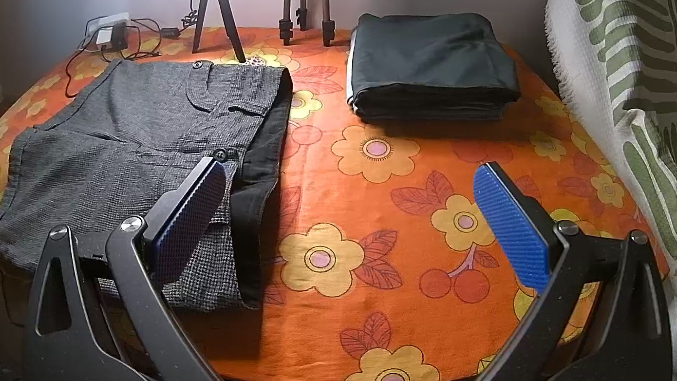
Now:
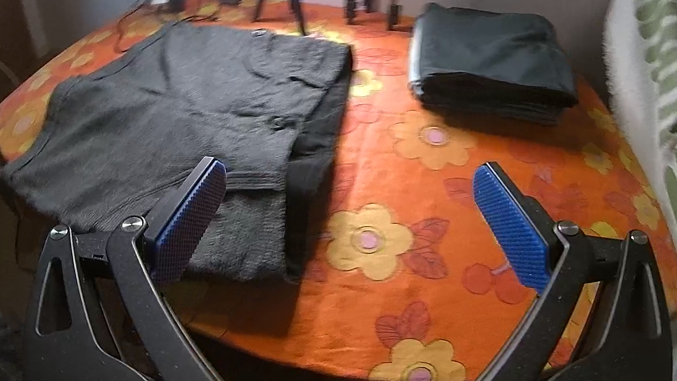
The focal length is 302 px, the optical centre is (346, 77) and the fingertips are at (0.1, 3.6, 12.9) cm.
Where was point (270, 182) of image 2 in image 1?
[217, 216]
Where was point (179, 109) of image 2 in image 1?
[129, 151]
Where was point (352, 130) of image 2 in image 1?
[294, 153]
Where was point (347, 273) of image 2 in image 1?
[304, 293]
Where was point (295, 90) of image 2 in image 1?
[236, 120]
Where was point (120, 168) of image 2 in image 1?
[83, 215]
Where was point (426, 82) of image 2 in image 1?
[360, 97]
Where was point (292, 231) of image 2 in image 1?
[244, 260]
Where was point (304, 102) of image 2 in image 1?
[245, 131]
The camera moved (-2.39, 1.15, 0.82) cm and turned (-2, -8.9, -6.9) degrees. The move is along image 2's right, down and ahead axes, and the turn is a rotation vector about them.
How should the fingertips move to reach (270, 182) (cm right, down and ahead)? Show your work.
In image 1: (217, 216)
Lens distortion: too large to triangulate
Depth ~ 21.8 cm
Right of the camera ~ -5.9 cm
Down from the camera ~ 8.2 cm
Offset = (right, down, depth) - fingertips = (-5.9, 8.2, 21.8) - (0.1, 3.6, 12.9) = (-6.0, 4.6, 8.9) cm
Between the fingers? no
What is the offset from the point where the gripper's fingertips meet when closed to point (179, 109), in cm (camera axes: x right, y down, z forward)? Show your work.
In image 1: (129, 151)
Lens distortion: too large to triangulate
Depth ~ 31.3 cm
Right of the camera ~ -19.5 cm
Down from the camera ~ 3.8 cm
Offset = (right, down, depth) - fingertips = (-19.5, 3.8, 31.3) - (0.1, 3.6, 12.9) = (-19.6, 0.2, 18.4) cm
Between the fingers? no
